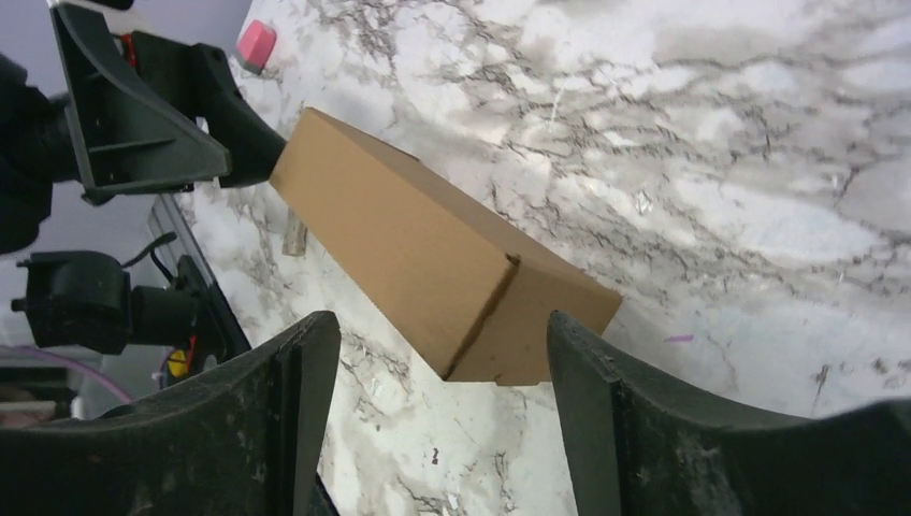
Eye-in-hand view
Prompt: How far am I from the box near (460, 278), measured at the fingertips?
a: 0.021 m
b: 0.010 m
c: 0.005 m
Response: a

